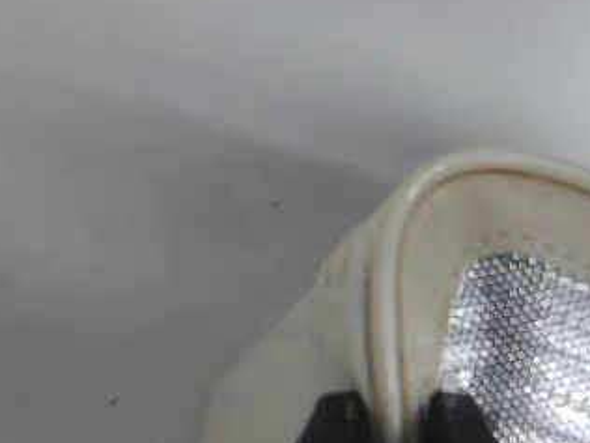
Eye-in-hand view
**How far does pixel (323, 57) lie from the point of view of this shot in metres? Digits only.**
0.280

**How far does pixel (19, 292) lie from the point of view of this shot in metres? Digits only.**
0.250

**How far does pixel (223, 279) lie from the point of view of this shot in metres? Digits only.**
0.259

**How far does pixel (14, 421) lie from the point of view of this shot in metres? Digits only.**
0.242

**How far does pixel (38, 247) lie from the point of view of this shot in metres? Digits only.**
0.253

**How far does pixel (544, 17) lie from the point of view of this shot in metres? Digits only.**
0.297

**Pixel (458, 133) closer than 0.65 m to the lens?**
yes

**Pixel (323, 57) and pixel (458, 133): distance in metres? Digits only.**
0.048

